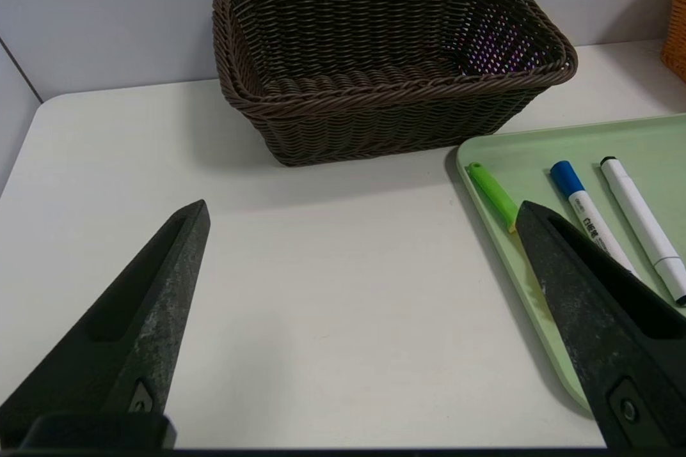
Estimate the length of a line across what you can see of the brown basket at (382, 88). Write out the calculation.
True size ≈ 27.1 cm
Edge pixels: (220, 81), (564, 81)
Apparent size = 564 − 220 = 344 px
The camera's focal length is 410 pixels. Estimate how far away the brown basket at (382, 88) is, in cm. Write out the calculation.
Depth = focal length × true size / apparent size = 410 × 27.1 / 344 = 32.3 cm
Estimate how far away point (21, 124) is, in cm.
44.4
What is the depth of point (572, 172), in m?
0.370
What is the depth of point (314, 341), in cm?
30.1
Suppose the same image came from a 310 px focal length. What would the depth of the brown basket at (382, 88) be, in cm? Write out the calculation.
Depth = focal length × true size / apparent size = 310 × 27.1 / 344 = 24.4 cm
